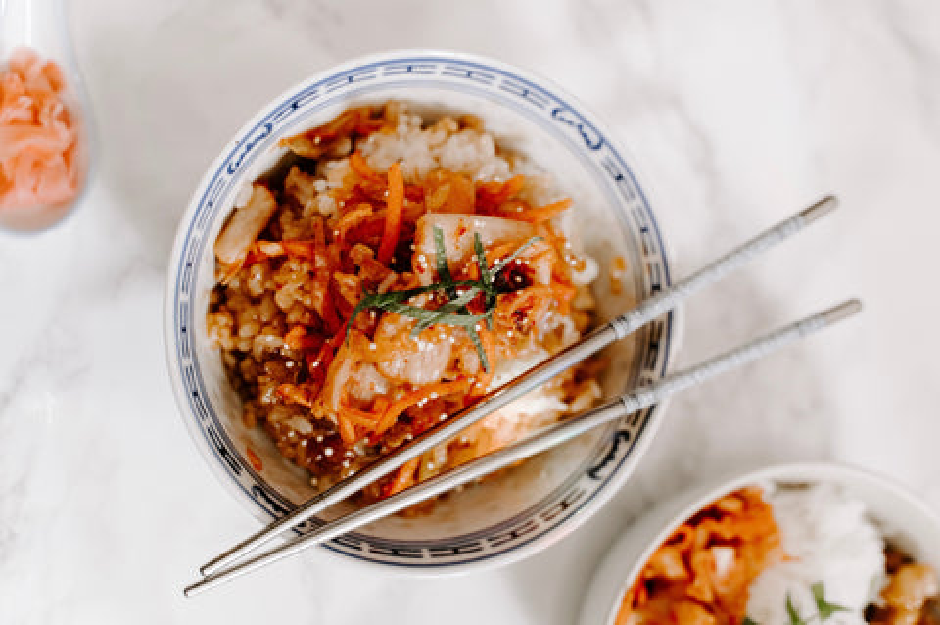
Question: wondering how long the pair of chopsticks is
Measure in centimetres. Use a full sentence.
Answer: In real life, the pair of chopsticks is about 22.4 centimeters long.

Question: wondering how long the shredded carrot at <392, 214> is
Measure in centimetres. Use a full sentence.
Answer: In real life, the shredded carrot at <392, 214> is about 3.1 centimeters long.

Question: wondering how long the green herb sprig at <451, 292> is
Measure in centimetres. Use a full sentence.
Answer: In real life, the green herb sprig at <451, 292> is about 6.4 centimeters long.

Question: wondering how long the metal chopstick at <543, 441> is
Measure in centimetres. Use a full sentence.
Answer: In real life, the metal chopstick at <543, 441> is about 21.5 centimeters long.

